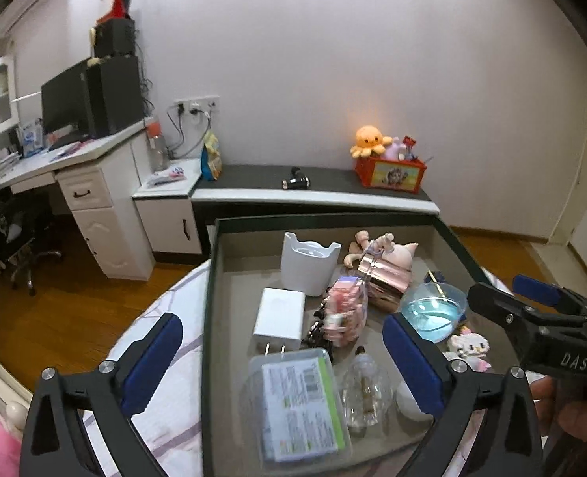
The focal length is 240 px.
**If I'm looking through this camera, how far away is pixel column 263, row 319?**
19.3 cm

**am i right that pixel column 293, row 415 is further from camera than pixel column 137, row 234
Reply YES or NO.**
NO

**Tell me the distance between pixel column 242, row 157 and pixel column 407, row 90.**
96.9 cm

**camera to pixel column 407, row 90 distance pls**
101.0 cm

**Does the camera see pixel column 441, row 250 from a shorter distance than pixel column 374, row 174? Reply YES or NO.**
YES

